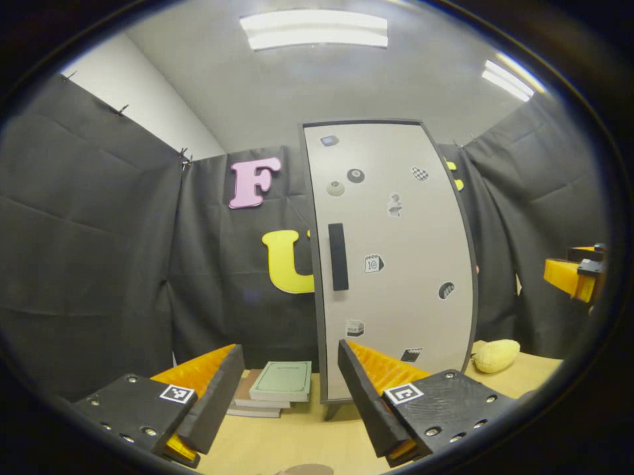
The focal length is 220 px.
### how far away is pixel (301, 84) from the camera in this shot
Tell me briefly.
About 1.68 metres from the camera.

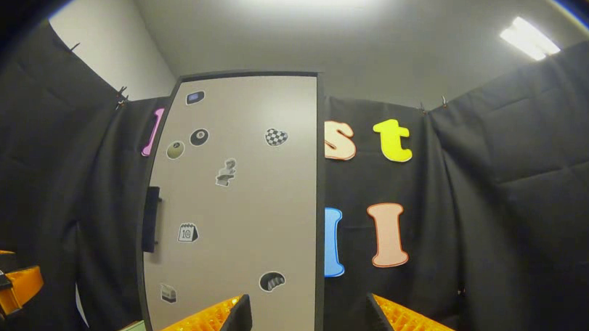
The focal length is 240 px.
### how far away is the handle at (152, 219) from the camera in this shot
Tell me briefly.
About 0.38 metres from the camera.

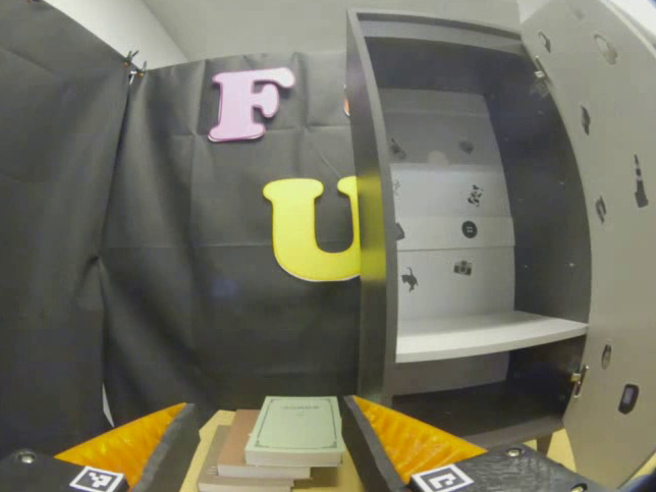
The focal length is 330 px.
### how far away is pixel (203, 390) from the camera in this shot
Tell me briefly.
About 0.84 metres from the camera.

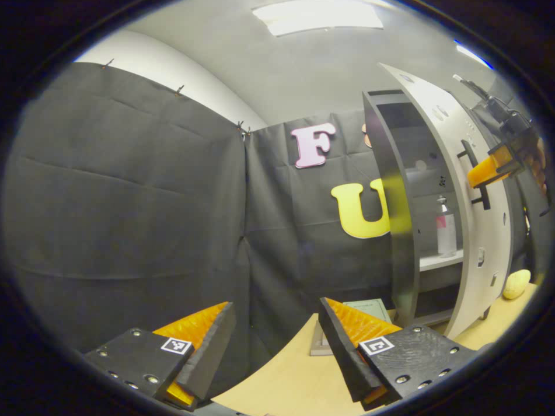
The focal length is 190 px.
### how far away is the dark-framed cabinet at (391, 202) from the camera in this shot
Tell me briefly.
About 0.60 metres from the camera.

